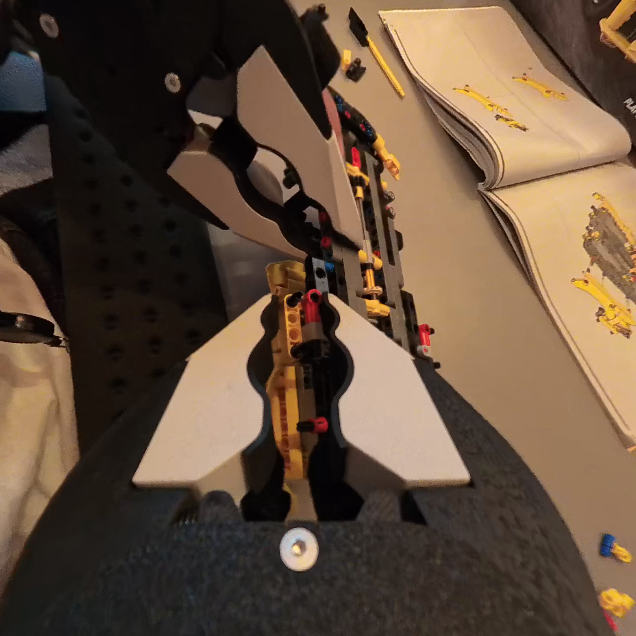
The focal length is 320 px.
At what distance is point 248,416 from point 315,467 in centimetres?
8.7

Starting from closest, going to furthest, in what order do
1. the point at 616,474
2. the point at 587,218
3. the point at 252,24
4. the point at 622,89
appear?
the point at 252,24
the point at 616,474
the point at 587,218
the point at 622,89

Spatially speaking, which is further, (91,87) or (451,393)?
(91,87)

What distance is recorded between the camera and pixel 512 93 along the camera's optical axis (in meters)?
0.384

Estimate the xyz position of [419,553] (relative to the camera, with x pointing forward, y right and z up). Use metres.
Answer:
(0.048, 0.015, -0.037)

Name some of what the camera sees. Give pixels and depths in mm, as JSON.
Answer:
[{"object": "box", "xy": [601, 34], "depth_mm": 399}, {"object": "model", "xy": [375, 239], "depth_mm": 211}, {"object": "open manual", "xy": [540, 137], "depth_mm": 343}]

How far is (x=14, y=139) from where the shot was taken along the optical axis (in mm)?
309

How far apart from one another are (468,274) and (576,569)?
0.278 metres

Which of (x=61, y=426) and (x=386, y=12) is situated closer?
(x=61, y=426)

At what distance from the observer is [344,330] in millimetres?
108

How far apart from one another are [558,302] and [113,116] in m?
0.361

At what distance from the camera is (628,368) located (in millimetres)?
298

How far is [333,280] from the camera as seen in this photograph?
0.169 metres

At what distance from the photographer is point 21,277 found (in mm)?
224

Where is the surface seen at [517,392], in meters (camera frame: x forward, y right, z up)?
(0.268, 0.165, -0.064)

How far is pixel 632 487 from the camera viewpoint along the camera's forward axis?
260mm

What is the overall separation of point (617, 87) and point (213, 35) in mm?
513

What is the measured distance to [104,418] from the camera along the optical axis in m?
0.180
